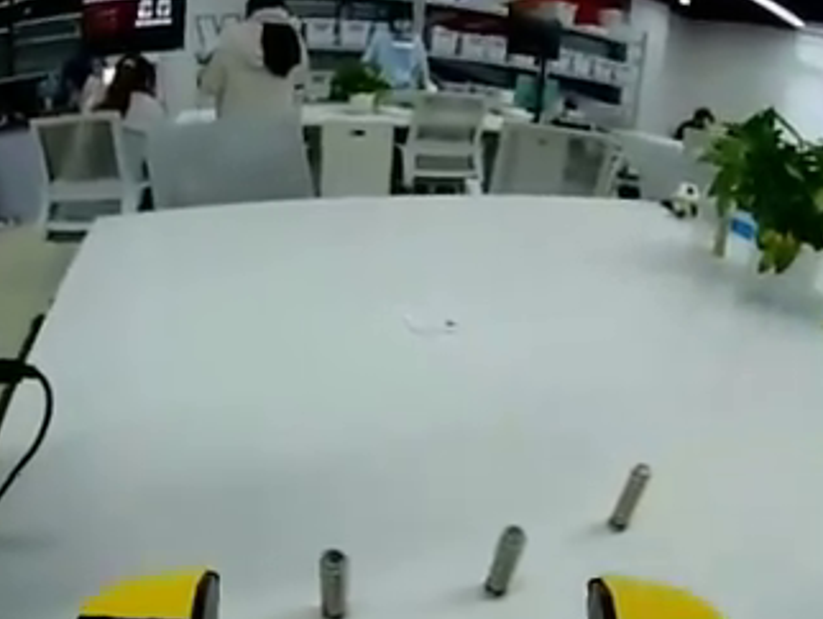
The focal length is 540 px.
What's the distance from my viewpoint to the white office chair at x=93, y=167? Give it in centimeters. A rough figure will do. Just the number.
200

